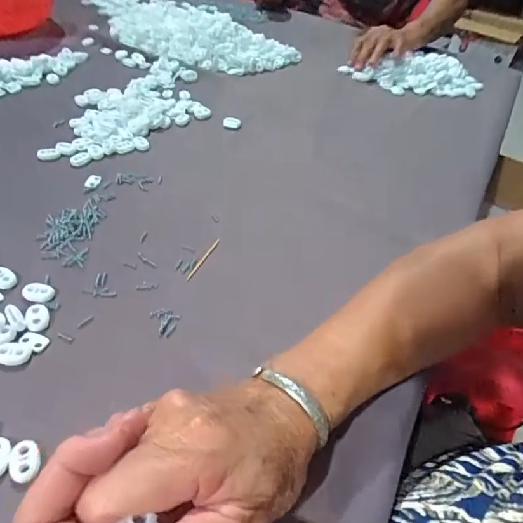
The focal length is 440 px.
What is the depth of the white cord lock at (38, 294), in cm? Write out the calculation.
Edges: (21, 291), (55, 294)
True span ~ 2.5 cm
Span in pixels = sqrt((55 - 21)**2 + (294 - 291)**2) = 34 px
Distance from the camera = focal length * true span / span in pixels = 440 * 2.5 / 34 = 32.4 cm
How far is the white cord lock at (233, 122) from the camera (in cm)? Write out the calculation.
Edges: (223, 123), (241, 123)
True span ~ 2.3 cm
Span in pixels = 241 - 223 = 18 px
Distance from the camera = focal length * true span / span in pixels = 440 * 2.3 / 18 = 56.2 cm
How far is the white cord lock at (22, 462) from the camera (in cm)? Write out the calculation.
Edges: (23, 440), (23, 484)
True span ~ 2.5 cm
Span in pixels = 484 - 440 = 44 px
Distance from the camera = focal length * true span / span in pixels = 440 * 2.5 / 44 = 25.0 cm
